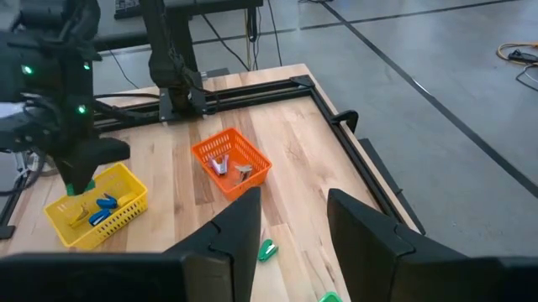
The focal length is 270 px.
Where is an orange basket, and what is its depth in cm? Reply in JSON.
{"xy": [227, 143], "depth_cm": 64.3}
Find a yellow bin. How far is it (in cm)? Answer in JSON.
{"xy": [118, 183], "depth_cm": 57.3}
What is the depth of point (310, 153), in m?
0.651
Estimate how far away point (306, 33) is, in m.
3.054
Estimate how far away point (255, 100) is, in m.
0.777
